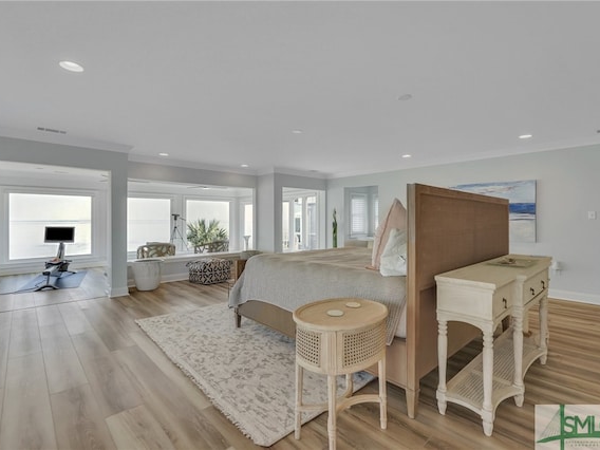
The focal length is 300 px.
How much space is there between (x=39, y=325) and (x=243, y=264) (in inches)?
94.9

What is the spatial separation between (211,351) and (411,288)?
193 centimetres

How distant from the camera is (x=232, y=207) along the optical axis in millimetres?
10044

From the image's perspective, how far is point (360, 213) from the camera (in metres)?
8.06

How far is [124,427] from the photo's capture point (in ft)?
5.77

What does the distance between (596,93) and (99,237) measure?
9.94 metres

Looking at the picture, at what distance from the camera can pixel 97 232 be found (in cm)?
821

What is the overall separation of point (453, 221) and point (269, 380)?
1.81 meters

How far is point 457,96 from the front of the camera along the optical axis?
2.74 meters

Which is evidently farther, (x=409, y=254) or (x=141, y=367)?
(x=141, y=367)

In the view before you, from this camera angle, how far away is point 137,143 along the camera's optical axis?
4.55 meters

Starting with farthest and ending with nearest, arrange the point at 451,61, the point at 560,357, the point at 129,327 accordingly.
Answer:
the point at 129,327 → the point at 560,357 → the point at 451,61

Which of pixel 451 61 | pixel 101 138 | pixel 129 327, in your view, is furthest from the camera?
pixel 101 138

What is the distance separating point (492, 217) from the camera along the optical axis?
2765mm

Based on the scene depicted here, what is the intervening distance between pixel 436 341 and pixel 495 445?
0.60 meters

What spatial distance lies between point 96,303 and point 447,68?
5186 mm

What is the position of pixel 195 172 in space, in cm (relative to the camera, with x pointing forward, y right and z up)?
(612, -211, 107)

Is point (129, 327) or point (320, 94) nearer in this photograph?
point (320, 94)

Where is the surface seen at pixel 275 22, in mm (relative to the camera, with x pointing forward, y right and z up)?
(1736, -142, 1175)

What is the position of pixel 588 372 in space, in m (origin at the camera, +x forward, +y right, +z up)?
(2.30, 2.27, -1.15)

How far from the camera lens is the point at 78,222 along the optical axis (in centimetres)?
799

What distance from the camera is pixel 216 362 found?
2.54 m

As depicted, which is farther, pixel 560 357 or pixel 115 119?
pixel 115 119
